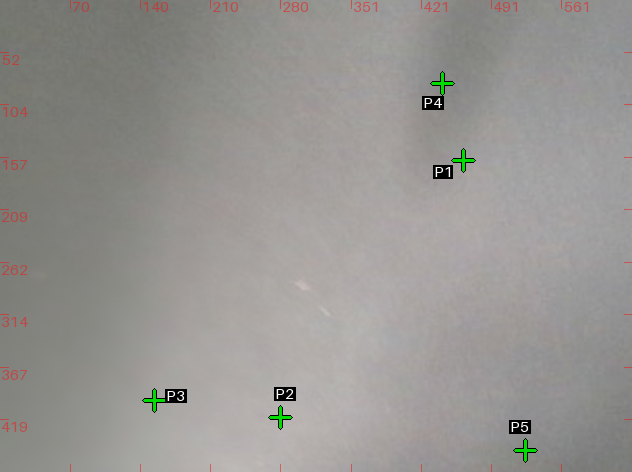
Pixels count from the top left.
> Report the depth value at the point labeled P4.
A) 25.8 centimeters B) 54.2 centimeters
A)
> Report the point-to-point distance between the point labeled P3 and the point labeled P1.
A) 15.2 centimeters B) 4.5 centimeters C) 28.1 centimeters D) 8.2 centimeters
A)
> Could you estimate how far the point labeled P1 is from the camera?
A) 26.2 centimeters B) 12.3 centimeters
A)
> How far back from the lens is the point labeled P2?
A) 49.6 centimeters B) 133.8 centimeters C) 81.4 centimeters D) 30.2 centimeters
D)
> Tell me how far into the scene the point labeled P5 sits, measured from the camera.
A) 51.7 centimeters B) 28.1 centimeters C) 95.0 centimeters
B)
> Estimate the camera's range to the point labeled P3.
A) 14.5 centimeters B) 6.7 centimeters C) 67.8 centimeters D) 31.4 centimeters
D)
